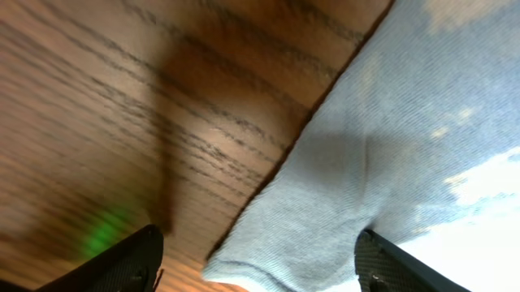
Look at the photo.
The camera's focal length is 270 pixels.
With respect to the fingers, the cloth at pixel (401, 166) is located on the right.
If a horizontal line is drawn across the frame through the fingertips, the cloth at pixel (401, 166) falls above it.
